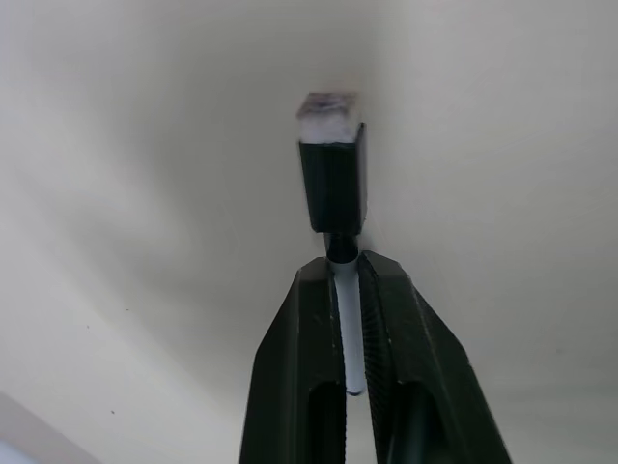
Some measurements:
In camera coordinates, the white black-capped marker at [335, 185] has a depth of 7.8 cm.
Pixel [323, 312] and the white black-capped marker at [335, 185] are 2.6 cm apart.
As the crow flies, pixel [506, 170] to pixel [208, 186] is 7.1 cm.
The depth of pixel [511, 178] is 7.8 cm.
